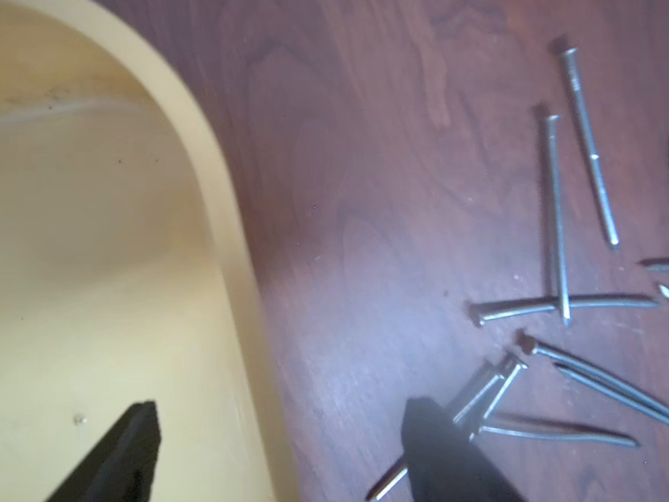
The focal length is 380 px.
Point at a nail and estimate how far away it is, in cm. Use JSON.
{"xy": [567, 55], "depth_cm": 14.0}
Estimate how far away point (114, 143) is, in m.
0.136
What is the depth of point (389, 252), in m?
0.147
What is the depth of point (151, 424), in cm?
8.9
